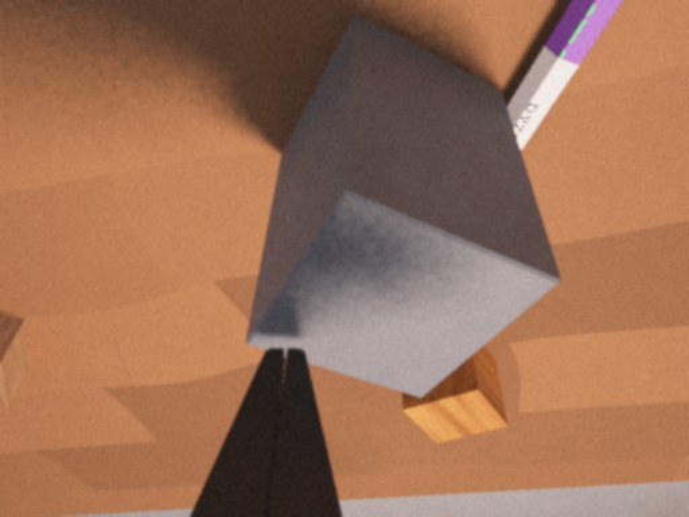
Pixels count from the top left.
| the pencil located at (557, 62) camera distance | 0.131 m |
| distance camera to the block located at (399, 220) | 0.091 m |
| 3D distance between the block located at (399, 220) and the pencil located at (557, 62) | 0.070 m |
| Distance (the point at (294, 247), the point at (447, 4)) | 0.071 m |
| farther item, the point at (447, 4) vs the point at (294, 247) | the point at (447, 4) |
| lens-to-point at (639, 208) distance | 0.174 m |
